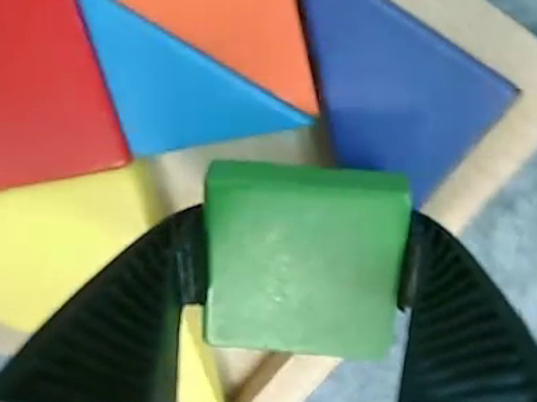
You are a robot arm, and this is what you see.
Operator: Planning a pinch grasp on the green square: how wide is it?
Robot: approx. 3.4cm
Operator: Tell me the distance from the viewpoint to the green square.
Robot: approx. 11.0cm
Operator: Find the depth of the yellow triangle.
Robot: approx. 12.8cm
